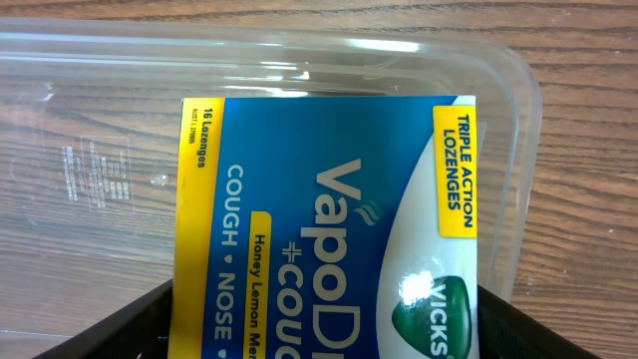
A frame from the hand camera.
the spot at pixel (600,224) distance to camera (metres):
0.191
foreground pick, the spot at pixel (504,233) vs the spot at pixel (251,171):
spot at pixel (251,171)
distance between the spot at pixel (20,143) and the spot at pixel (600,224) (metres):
0.357
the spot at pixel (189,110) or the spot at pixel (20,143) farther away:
spot at pixel (20,143)
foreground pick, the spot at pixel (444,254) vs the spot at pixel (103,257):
spot at pixel (444,254)
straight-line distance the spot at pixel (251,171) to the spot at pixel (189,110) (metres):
0.023
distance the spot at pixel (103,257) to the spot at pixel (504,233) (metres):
0.258
